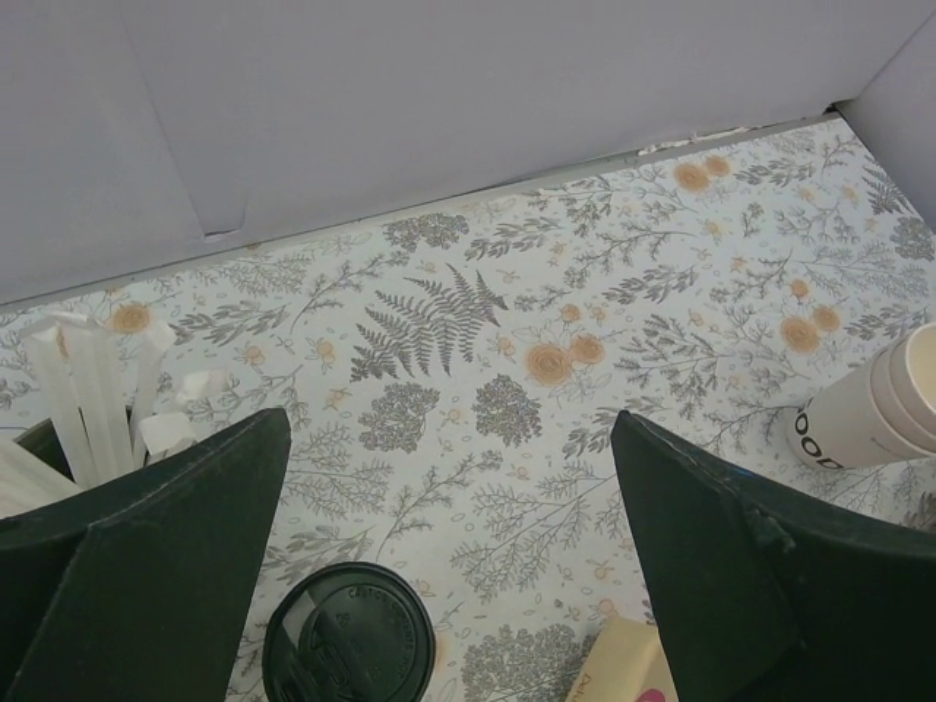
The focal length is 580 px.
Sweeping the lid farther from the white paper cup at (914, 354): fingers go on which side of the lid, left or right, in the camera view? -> right
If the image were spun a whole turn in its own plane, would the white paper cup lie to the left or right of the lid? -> right
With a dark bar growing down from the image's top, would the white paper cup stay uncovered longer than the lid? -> no
